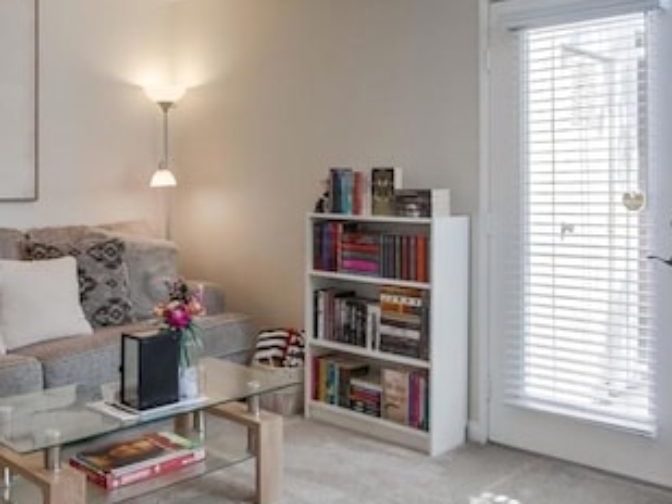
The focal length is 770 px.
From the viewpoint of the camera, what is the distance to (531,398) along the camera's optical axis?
336cm

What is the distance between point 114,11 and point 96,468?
10.0 feet

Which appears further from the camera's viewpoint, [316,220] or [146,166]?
[146,166]

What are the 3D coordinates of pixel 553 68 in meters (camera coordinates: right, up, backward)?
(0.92, 0.78, -3.19)

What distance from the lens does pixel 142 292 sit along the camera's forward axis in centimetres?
421

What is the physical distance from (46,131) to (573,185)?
2933 mm

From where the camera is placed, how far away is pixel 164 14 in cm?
490

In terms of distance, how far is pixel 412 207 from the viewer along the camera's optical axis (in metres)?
3.50

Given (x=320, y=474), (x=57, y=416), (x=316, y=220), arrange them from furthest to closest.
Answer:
(x=316, y=220)
(x=320, y=474)
(x=57, y=416)

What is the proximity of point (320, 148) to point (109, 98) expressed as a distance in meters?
1.45

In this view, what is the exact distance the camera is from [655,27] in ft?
9.50

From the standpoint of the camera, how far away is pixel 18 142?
4.26 metres

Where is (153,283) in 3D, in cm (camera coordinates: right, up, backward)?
(-100, -16, -425)

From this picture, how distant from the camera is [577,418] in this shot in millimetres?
3216

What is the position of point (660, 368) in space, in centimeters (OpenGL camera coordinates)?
(125, -44, -298)

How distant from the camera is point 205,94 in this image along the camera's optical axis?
4.73m

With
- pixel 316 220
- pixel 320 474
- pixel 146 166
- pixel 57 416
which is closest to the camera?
pixel 57 416

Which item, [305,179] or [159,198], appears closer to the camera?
[305,179]

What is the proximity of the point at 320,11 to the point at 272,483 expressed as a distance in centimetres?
245

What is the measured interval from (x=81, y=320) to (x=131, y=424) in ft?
4.60

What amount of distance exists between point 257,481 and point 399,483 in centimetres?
59

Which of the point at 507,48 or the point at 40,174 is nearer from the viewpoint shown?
the point at 507,48

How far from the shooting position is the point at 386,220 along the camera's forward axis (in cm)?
357
